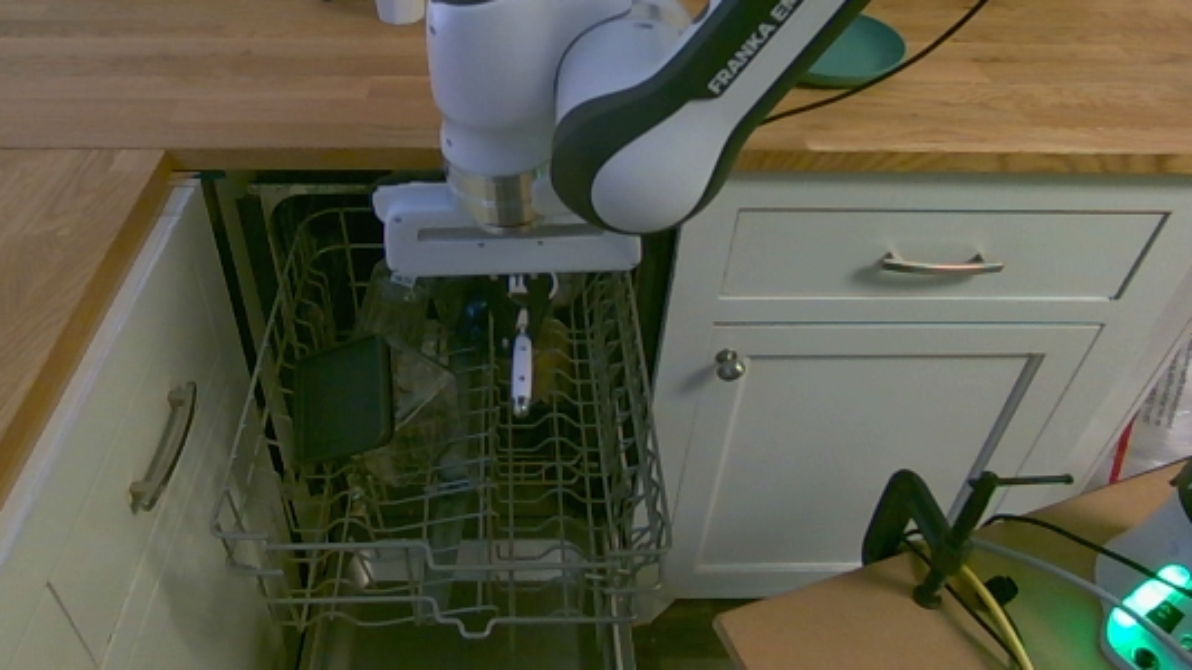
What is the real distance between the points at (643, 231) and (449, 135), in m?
0.160
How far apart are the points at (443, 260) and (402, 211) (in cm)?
5.7
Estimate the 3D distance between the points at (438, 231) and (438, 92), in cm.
13.5
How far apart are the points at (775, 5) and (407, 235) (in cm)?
33.7
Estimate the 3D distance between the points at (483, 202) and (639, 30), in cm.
16.2
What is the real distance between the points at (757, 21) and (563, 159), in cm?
12.7
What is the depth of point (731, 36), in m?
0.448
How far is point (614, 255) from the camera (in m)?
0.683
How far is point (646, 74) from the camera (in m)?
0.482
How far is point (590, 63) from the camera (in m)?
0.526
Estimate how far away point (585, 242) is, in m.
0.676
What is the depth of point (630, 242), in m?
0.668
